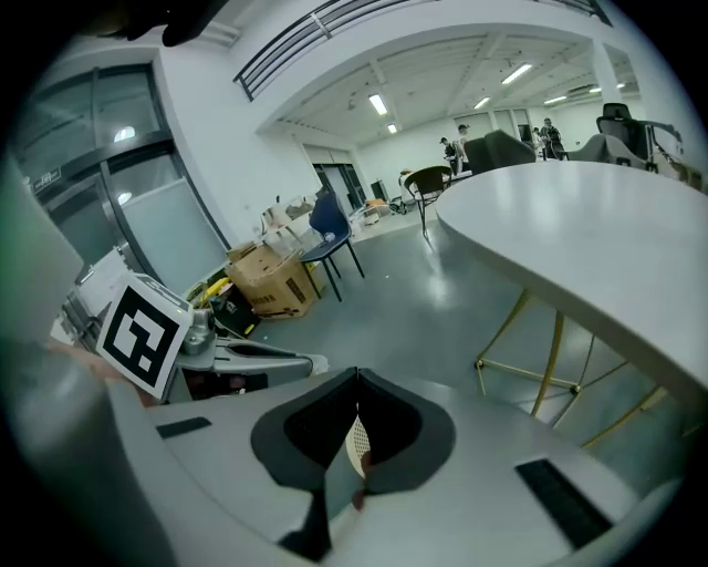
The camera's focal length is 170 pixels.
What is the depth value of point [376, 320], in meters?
Point [376, 320] sits about 1.128 m away.
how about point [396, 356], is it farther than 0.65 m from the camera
Yes
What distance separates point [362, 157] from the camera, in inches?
Somewhere near 230.6 in.
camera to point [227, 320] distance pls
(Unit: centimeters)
It's roughly 150.9 cm from the lens.
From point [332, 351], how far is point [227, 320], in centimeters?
It comes to 130.7 cm.
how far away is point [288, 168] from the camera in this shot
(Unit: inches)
I'd estimate 106.1 in.
